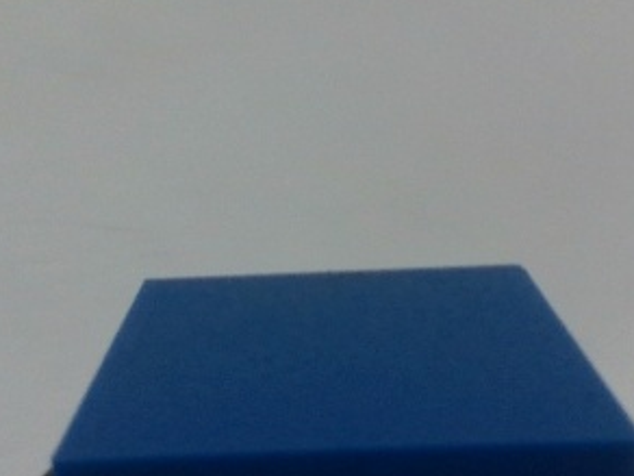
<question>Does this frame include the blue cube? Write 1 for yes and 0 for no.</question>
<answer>1</answer>
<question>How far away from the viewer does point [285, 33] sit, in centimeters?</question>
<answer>Point [285, 33] sits about 29.1 centimetres away.</answer>
